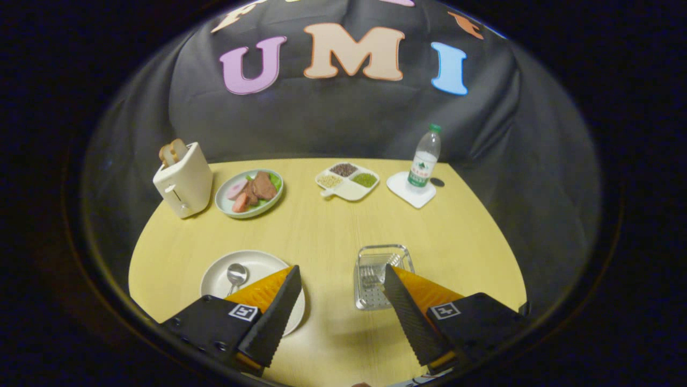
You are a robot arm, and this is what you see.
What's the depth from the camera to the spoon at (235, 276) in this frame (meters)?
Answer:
0.265m.
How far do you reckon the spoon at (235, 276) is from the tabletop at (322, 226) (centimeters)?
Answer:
24.0cm.
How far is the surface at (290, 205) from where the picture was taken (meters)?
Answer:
0.459m.
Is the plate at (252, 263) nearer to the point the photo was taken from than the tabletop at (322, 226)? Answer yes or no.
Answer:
Yes.
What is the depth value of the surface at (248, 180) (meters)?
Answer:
0.488m.
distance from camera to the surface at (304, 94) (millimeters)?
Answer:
519mm.
